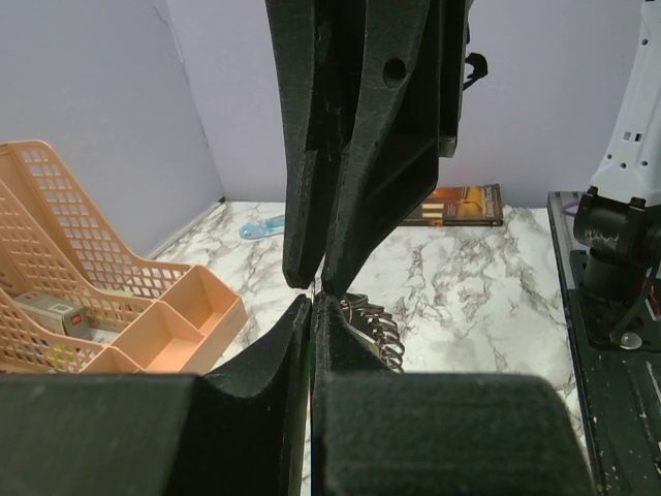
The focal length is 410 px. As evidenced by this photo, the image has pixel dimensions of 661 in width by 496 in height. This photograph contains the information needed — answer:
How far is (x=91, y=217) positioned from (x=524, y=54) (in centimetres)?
73.1

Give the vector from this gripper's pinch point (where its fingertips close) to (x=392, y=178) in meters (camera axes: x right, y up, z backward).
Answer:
(0.030, 0.048, -0.008)

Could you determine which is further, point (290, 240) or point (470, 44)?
point (470, 44)

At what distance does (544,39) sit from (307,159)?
0.69 metres

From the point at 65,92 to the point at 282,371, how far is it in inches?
29.83

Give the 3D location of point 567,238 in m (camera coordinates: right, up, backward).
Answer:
(0.371, 0.024, -0.639)

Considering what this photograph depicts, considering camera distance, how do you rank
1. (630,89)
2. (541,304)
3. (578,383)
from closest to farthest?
(630,89) < (578,383) < (541,304)

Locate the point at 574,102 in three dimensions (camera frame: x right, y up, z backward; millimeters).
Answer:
(409, 256, -681)

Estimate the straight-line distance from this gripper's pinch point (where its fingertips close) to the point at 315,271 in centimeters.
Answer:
1.7

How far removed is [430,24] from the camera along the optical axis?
0.447 feet

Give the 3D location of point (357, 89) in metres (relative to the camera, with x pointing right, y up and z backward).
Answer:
(0.009, 0.063, -0.156)

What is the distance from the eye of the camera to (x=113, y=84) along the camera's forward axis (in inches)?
28.38

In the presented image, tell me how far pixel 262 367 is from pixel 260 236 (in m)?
0.73

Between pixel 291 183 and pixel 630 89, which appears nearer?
pixel 291 183

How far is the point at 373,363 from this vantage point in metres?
0.08

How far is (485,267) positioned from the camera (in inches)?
24.13

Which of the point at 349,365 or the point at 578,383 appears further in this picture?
the point at 578,383

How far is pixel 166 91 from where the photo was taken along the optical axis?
2.758 ft

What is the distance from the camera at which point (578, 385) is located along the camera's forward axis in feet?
1.40

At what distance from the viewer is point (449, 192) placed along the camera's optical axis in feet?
2.65

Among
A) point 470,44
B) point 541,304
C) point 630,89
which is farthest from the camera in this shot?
point 470,44

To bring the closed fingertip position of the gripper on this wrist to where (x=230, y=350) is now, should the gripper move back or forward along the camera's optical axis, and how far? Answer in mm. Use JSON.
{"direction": "forward", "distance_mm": 387}

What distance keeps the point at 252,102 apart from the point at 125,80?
0.813 ft

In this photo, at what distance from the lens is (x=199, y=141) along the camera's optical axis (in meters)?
0.94

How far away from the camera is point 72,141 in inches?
25.91

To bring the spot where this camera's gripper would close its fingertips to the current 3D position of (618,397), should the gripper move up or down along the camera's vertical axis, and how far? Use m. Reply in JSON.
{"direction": "down", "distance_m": 0.125}

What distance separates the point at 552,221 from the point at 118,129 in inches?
31.26
